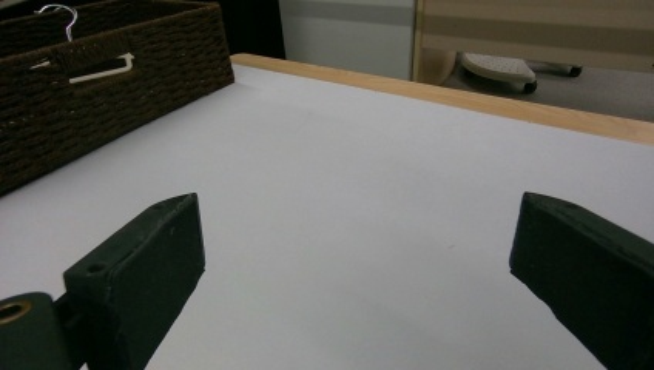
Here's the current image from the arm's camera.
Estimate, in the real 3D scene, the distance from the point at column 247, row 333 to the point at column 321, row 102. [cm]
33.3 cm.
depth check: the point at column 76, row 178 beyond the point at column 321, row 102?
No.
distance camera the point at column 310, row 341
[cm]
21.0 cm.
